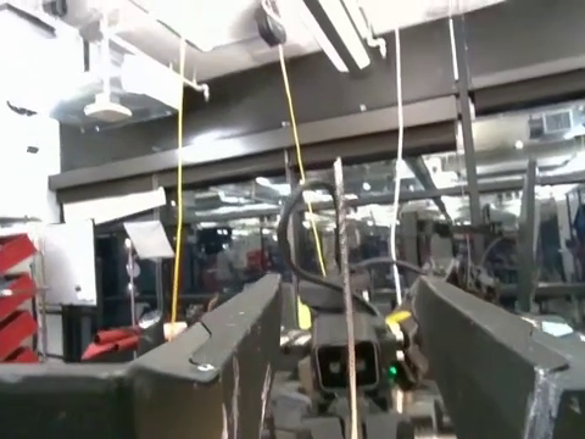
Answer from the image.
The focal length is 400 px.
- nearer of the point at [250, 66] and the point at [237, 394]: the point at [237, 394]
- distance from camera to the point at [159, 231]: 3.8m
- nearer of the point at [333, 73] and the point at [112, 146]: the point at [333, 73]
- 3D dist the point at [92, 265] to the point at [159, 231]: 0.8m
